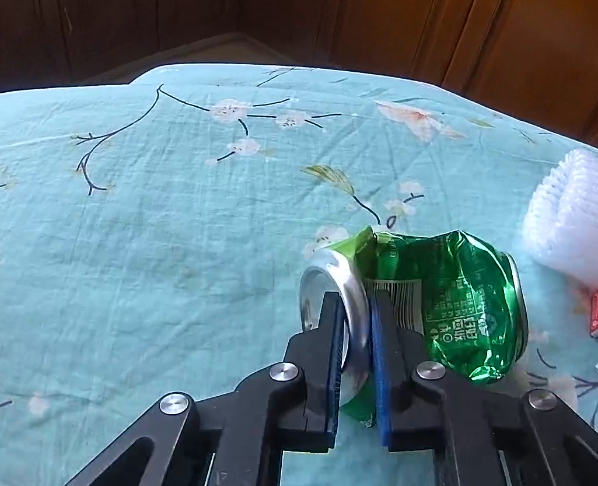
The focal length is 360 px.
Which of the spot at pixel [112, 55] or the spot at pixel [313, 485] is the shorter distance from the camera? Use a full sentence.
Of the spot at pixel [112, 55] and the spot at pixel [313, 485], nearest the camera position is the spot at pixel [313, 485].
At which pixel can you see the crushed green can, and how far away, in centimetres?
[456, 307], 13 cm
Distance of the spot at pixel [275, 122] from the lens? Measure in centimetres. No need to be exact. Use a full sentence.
Looking through the camera, the spot at pixel [275, 122] is about 23 cm away.
